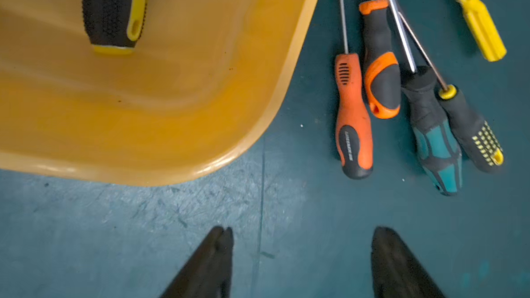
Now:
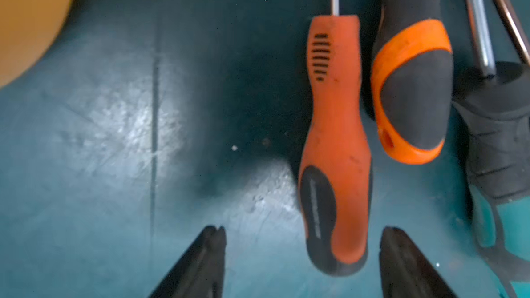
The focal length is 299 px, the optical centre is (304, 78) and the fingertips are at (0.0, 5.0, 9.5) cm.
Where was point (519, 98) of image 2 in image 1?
[428, 80]
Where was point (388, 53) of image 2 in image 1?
[372, 68]
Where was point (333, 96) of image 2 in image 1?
[351, 90]
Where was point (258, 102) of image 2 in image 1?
[311, 100]
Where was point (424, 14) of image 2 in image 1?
[385, 50]
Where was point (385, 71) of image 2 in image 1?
[372, 76]
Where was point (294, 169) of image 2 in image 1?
[333, 132]
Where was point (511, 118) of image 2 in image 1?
[426, 90]
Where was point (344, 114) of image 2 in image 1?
[357, 98]
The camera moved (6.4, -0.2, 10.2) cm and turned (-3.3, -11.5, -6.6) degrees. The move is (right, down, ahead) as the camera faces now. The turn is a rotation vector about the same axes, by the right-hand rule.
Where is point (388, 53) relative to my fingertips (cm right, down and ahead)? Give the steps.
In image 1: (372, 68)
Lens distortion: small
Corrected for the turn = (372, 68) rotated by (3.3, 11.5, 6.6) degrees = (441, 61)
Disparity in x = 441 - 388 = 53 px
Pixels from centre = 441 - 304 = 137 px
Depth = (focal length × move right - pixels from centre × move ahead) / disparity = (299 × 6.4 - 137 × 10.2) / 53 = (1913.6 - 1397.4) / 53 = 516.2 / 53 = 9.7 cm
Right of the camera = (x - centre x) × depth / focal length = (388 - 304) × 9.7 / 299 = 2.7 cm
Down from the camera = (y - centre y) × depth / focal length = (53 - 78) × 9.7 / 299 = -0.8 cm
From the fingertips = (right, down, depth) - fingertips = (2.7, -0.8, 9.7) - (0.0, 5.0, 9.5) = (2.7, -5.8, 0.2) cm
Would closing now pinch that exact spot? no
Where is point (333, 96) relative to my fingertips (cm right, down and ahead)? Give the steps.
In image 1: (351, 90)
Lens distortion: small
Corrected for the turn = (351, 90) rotated by (3.3, 11.5, 6.6) degrees = (414, 82)
Disparity in x = 414 - 333 = 81 px
Pixels from centre = 414 - 304 = 110 px
Depth = (focal length × move right - pixels from centre × move ahead) / disparity = (299 × 6.4 - 110 × 10.2) / 81 = (1913.6 - 1122) / 81 = 791.6 / 81 = 9.8 cm
Right of the camera = (x - centre x) × depth / focal length = (333 - 304) × 9.8 / 299 = 1.0 cm
Down from the camera = (y - centre y) × depth / focal length = (96 - 78) × 9.8 / 299 = 0.6 cm
From the fingertips = (right, down, depth) - fingertips = (1.0, 0.6, 9.8) - (0.0, 5.0, 9.5) = (1.0, -4.4, 0.3) cm
Would closing now pinch that exact spot? no
